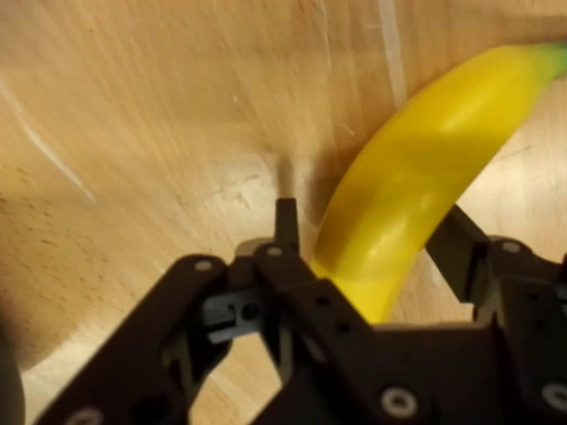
- Compared with point x=50, y=153, is point x=426, y=272 closer to the camera? Answer yes or no.
- No.
- I'm wondering how far point x=50, y=153 is from point x=98, y=289.
- 7.3cm.
- Can you tell how far point x=234, y=79 is from the camera?
- 14.7cm.
- Depth ordering question: point x=98, y=289 in front of point x=45, y=111 relative to the camera? Answer yes or no.
- No.
- Please report how much more distance separates the camera from point x=463, y=118 than from point x=485, y=376.
- 4.8cm.
- Can you measure point x=234, y=79 to point x=463, y=118?
- 7.4cm.
